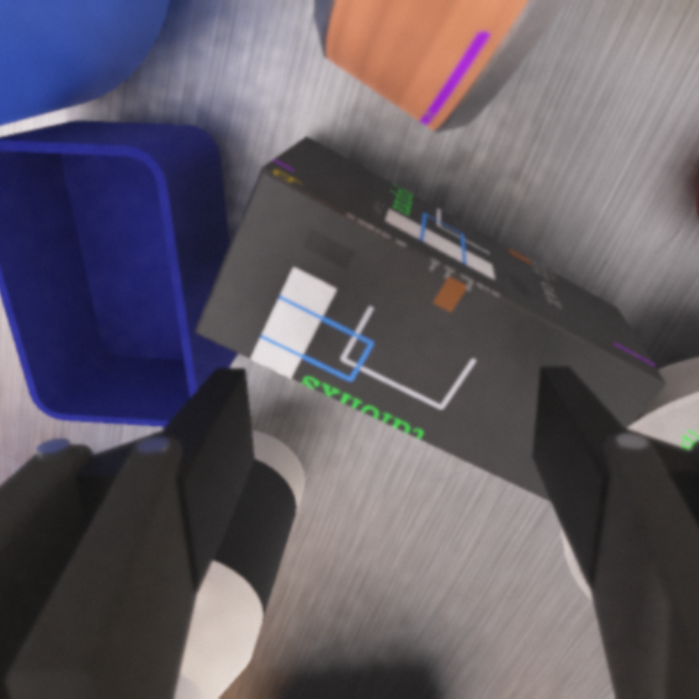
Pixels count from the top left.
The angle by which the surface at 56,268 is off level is 90 deg.
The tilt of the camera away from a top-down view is 29 deg.
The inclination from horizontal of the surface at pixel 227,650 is 67 deg.
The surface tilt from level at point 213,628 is 67 deg.
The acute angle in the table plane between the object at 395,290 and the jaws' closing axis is 28 deg.
